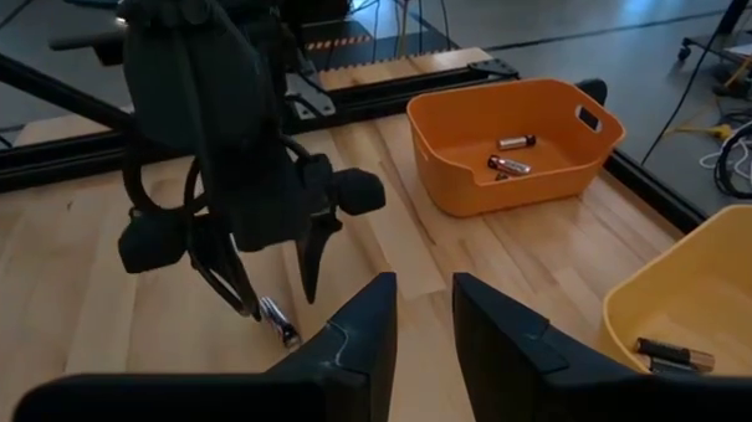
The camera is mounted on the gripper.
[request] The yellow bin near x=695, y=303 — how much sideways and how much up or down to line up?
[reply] 10.0 inches to the right and 5.0 inches down to line up with the yellow bin near x=695, y=303.
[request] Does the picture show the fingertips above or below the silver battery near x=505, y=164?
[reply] The fingertips appear below the silver battery near x=505, y=164 in the picture.
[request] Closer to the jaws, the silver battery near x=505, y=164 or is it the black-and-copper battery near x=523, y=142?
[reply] Closer one's the silver battery.
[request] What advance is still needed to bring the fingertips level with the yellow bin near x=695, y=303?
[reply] 7.7 inches more.
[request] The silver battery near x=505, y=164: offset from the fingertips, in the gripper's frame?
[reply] The fingertips will meet the silver battery near x=505, y=164 after a gripper-frame move of 5.2 inches to the right, 1.8 inches down and 14.3 inches forward.
